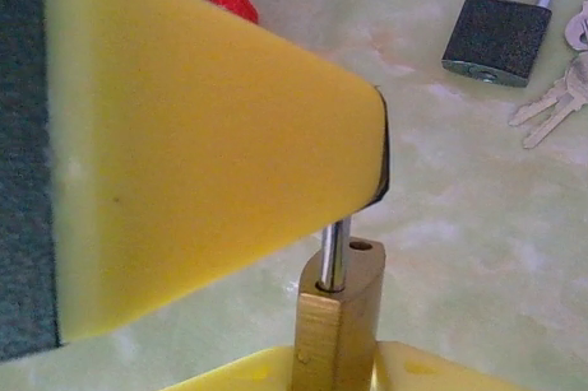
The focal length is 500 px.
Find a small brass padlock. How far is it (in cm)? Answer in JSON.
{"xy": [337, 334], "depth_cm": 7.4}
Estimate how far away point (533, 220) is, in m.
0.17
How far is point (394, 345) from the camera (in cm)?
8.5
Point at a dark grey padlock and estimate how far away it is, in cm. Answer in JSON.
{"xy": [499, 35], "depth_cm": 17.8}
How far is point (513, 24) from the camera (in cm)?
17.7
